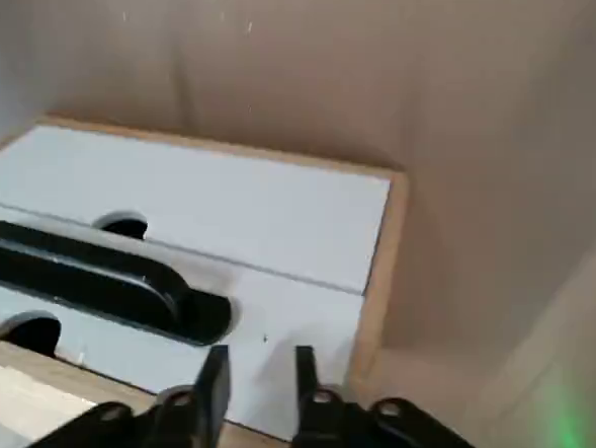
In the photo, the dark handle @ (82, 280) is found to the left of the gripper.
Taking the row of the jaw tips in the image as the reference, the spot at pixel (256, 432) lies below it.
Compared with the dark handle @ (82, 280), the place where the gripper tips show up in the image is lower.
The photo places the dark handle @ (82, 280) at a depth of 21 cm.
